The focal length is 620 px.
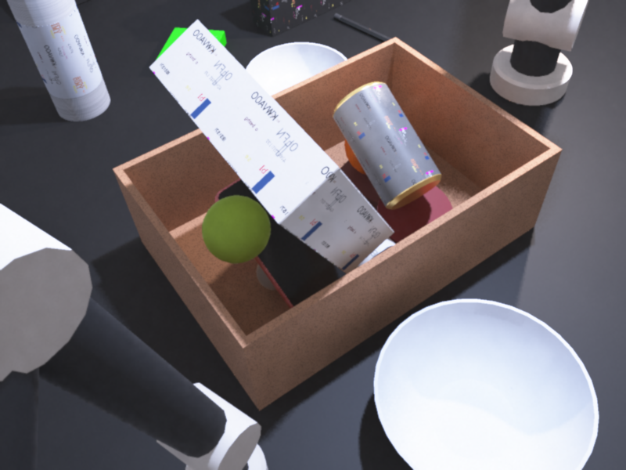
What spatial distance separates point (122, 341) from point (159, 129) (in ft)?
2.01

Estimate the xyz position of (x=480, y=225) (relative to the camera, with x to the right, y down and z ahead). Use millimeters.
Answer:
(170, -10, 624)

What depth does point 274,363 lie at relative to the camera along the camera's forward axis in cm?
54.4

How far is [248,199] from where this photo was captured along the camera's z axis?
1.927 ft

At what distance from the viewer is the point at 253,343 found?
0.50 metres

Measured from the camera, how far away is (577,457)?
0.50 m

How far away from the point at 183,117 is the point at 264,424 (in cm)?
47.3

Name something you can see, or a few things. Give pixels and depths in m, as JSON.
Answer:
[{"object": "pencil", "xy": [361, 27], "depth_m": 0.984}, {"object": "bowl", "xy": [484, 391], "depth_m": 0.587}, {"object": "can", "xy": [386, 145], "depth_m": 0.619}, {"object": "box", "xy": [270, 150], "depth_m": 0.467}]

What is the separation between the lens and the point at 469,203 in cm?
58.5

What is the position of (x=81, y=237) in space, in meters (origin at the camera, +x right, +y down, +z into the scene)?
(-0.276, 0.003, 0.737)

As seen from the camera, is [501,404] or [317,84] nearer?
[501,404]

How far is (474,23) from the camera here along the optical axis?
99.3 cm

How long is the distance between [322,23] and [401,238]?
0.50 meters

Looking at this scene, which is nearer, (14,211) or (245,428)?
(245,428)

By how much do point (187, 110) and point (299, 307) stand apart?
0.19m

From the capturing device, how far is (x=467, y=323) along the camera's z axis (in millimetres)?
595

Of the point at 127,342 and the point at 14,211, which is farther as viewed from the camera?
the point at 14,211

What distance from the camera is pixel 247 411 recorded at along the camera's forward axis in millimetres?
588
